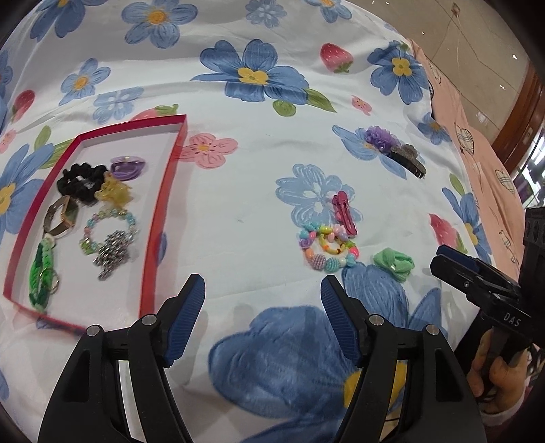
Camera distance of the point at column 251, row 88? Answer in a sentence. The camera is separated from the point at column 251, row 88 by 14.5 in.
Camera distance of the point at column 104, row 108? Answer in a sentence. The camera is separated from the point at column 104, row 108 by 11.0 in.
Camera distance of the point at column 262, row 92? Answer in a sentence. The camera is separated from the point at column 262, row 92 by 14.9 in.
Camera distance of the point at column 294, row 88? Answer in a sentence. The camera is separated from the point at column 294, row 88 by 15.9 in.
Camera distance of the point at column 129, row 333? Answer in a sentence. The camera is separated from the point at column 129, row 333 by 2.5 in.
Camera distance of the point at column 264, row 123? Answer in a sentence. The camera is separated from the point at column 264, row 123 by 12.3 in.
